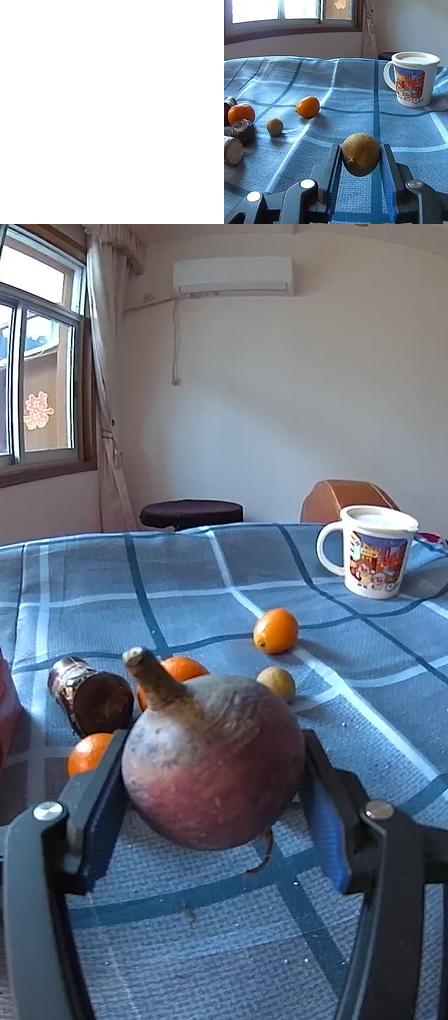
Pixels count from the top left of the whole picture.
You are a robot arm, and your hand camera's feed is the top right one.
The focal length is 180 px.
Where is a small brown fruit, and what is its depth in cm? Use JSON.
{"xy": [361, 154], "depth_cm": 10.5}
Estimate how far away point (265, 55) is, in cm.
134.3
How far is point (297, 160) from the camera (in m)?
0.19
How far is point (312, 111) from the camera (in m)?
0.29
